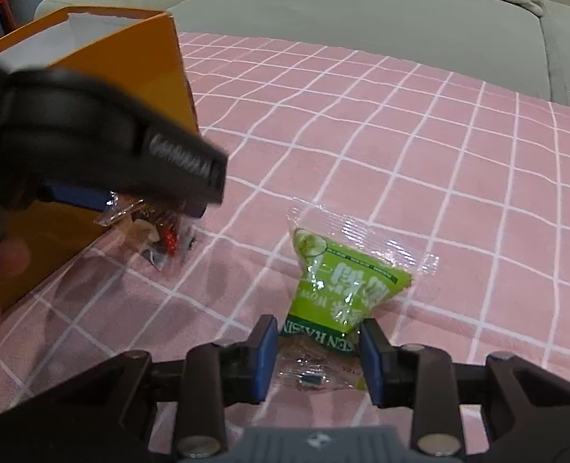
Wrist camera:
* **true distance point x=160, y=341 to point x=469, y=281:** 0.160 meters
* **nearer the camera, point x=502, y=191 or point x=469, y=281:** point x=469, y=281
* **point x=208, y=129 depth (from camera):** 0.320 meters
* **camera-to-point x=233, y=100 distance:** 0.351 meters
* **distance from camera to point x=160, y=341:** 0.191 meters
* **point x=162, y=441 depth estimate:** 0.146 meters
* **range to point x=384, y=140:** 0.289 meters
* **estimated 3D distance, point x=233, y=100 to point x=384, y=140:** 0.143 meters
